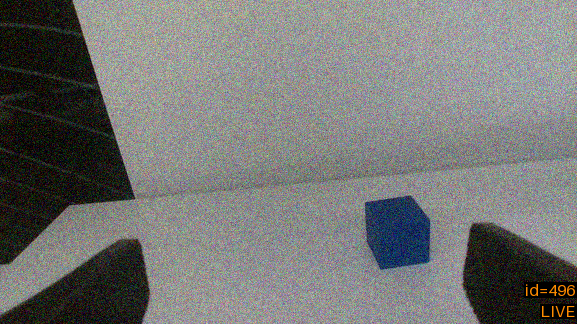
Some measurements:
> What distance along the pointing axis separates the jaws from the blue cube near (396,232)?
9.3 inches.
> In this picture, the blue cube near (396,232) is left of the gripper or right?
Right.
